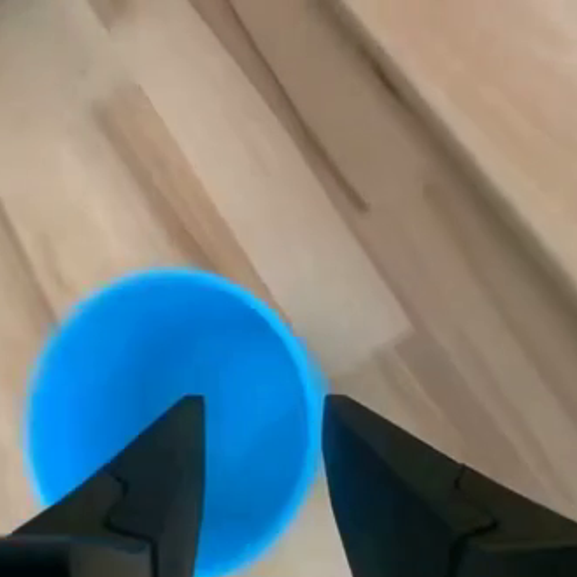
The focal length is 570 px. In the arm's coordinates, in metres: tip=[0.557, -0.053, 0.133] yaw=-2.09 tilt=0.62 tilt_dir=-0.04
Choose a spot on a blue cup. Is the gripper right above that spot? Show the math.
Blue cup: pixel (174, 335)
Where the gripper would land: (347, 419)
Error right in the picture: about -0.055 m
Error up in the picture: about 0.030 m
Picture right, in the arm's axes = (cos(yaw), sin(yaw)) = (cos(-2.09), sin(-2.09)) = (-0.496, -0.868)
Picture up, in the arm's axes = (-sin(yaw), cos(yaw)) = (0.868, -0.496)
Move = error right * picture right + error up * picture up = -0.055 * (-0.496, -0.868) + 0.030 * (0.868, -0.496) = (0.053, 0.033) m
New position = tip + move = (0.557, -0.053) + (0.053, 0.033) = (0.610, -0.020) m
Length of the move = sqrt(0.053^2 + 0.033^2) = 0.062 m
Lined up (within 0.02 m)? 0.062 >= 0.02, so no
